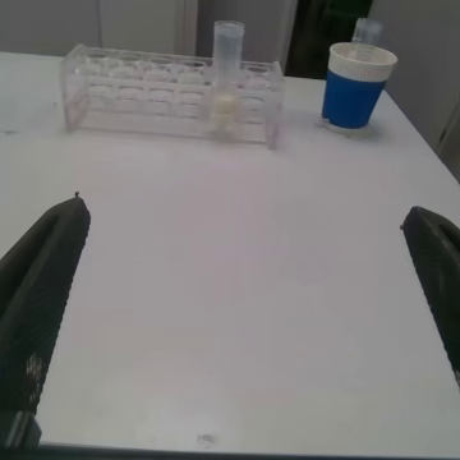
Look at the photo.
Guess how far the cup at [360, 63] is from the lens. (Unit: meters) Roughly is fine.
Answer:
Close to 0.45 meters.
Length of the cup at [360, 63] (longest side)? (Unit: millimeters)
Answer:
Best guess, 97 millimeters.
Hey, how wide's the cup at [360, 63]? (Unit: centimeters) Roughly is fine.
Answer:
I'd say 6 centimeters.
